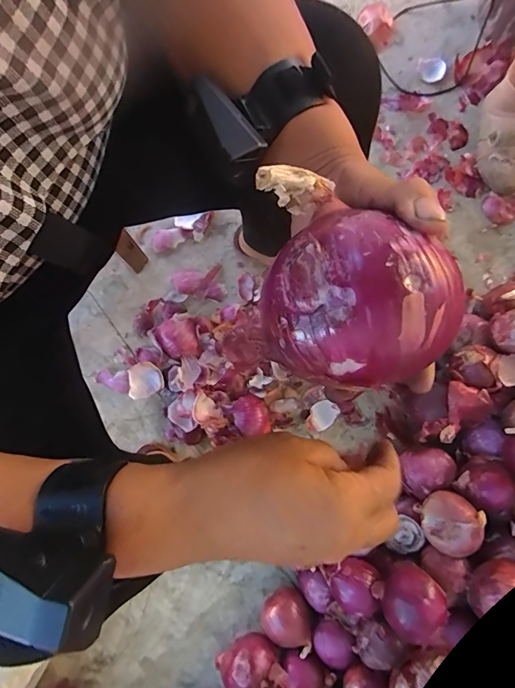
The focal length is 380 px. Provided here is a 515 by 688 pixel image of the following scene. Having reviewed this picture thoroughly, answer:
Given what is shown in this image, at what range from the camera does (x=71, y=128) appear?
0.790ft

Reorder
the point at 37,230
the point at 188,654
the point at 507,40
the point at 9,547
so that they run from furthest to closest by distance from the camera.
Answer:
the point at 507,40 → the point at 188,654 → the point at 37,230 → the point at 9,547

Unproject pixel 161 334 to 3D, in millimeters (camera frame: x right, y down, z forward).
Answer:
(-184, -18, 716)

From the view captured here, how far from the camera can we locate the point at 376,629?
56.0 centimetres

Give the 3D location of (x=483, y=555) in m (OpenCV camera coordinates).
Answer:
(0.348, 0.325, 0.578)

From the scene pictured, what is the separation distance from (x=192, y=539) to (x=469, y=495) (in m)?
0.54

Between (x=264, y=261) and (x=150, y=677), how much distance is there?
759 millimetres

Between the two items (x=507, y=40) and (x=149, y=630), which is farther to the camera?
(x=507, y=40)

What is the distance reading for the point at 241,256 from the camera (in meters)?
0.78

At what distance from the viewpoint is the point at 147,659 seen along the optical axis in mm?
641

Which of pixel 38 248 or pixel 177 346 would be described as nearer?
pixel 38 248

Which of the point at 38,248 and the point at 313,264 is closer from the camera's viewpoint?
the point at 313,264

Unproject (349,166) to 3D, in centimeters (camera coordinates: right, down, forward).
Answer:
(5.7, -11.1, 23.5)

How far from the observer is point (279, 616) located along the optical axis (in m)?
0.60

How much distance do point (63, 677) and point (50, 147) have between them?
81.2cm

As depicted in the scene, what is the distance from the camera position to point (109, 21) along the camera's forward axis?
0.23 meters

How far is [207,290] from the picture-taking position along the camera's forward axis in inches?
29.93

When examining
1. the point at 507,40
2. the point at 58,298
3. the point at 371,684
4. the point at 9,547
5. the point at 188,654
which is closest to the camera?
the point at 9,547

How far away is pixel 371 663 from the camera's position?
54.7cm

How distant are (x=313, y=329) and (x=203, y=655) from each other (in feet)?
2.38

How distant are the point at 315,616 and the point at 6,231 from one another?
2.259 ft

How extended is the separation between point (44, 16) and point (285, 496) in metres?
0.27

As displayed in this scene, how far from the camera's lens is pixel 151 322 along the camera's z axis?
2.456 ft
